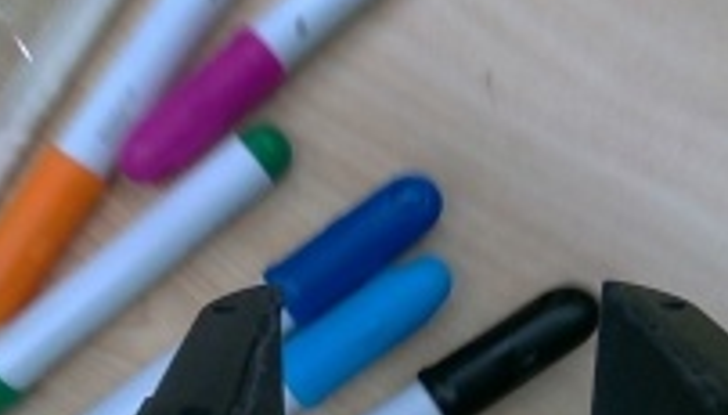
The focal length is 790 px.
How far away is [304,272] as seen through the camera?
0.612 feet

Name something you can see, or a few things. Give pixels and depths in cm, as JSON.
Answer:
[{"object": "black marker", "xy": [459, 387], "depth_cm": 18.0}]

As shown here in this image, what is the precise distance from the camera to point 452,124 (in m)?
0.209

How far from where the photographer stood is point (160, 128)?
19.7 centimetres

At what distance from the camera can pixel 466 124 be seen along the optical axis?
209 mm

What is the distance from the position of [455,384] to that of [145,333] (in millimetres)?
80

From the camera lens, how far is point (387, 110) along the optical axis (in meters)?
0.210

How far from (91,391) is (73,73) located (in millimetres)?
83

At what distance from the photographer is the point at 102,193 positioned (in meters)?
0.202

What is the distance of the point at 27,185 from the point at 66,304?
0.103 ft

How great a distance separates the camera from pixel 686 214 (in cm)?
20.3

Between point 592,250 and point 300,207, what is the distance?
0.251 feet

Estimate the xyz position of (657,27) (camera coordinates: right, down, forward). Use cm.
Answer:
(7.8, -4.8, 21.3)

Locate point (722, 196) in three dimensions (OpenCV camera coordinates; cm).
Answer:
(9.3, -0.3, 20.4)

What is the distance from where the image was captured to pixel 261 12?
21.6 cm

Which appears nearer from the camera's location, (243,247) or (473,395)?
(473,395)
